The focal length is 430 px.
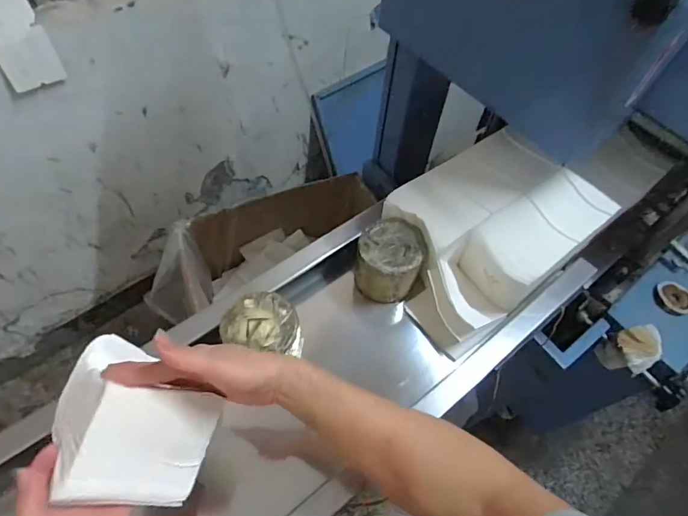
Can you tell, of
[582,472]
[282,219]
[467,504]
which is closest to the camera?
[467,504]

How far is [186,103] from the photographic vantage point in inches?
47.31

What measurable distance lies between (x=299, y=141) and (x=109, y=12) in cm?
70.2

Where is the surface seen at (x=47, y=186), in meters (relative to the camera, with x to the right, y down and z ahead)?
(-0.747, -0.179, 1.119)

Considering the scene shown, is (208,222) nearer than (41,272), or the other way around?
(208,222)

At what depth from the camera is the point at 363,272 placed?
631mm

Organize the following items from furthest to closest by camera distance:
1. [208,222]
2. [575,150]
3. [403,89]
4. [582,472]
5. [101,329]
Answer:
[101,329] > [582,472] > [208,222] > [403,89] > [575,150]

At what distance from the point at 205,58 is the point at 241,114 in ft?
0.788

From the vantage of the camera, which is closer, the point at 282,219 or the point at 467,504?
the point at 467,504

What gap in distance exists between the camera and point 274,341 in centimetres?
52.1

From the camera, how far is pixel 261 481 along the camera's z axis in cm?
63.4

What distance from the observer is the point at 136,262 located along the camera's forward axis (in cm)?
146.5

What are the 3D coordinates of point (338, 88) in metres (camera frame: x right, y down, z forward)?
(-0.018, -0.584, 1.529)

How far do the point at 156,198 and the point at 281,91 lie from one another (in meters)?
0.516

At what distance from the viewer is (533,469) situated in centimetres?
133.8

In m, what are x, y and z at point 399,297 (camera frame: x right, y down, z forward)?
(0.083, 0.060, 0.647)

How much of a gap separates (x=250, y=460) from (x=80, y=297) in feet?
3.570

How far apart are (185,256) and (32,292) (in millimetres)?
758

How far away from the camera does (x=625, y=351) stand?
0.802m

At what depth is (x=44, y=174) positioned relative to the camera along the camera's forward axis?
1.095m

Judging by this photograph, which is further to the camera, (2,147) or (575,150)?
(2,147)

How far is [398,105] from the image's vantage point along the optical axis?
2.830 feet

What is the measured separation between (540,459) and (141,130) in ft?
4.996
